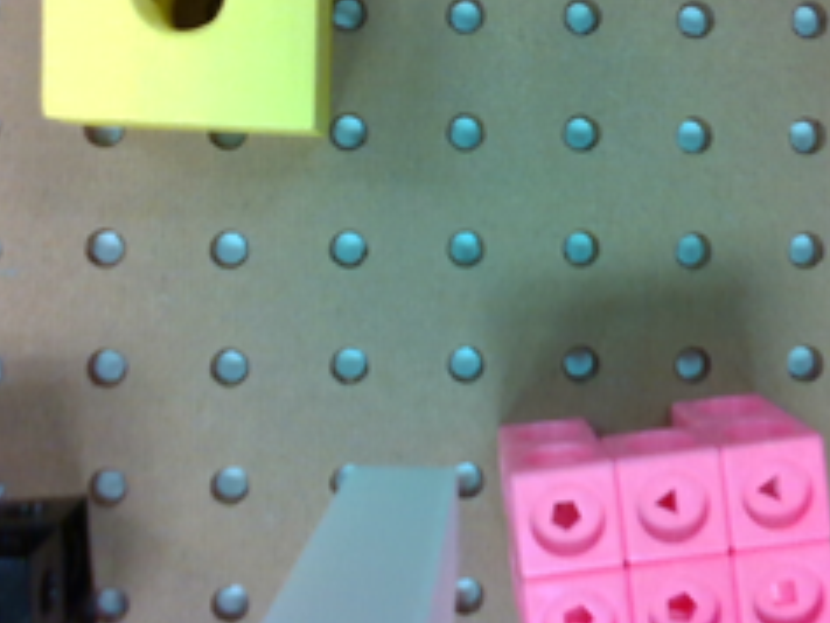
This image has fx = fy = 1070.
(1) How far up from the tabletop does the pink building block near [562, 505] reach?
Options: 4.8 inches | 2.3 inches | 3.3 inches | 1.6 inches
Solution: 1.6 inches
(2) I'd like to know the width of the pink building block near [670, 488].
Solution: 0.7 inches
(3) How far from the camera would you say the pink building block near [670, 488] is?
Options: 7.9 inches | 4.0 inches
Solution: 7.9 inches
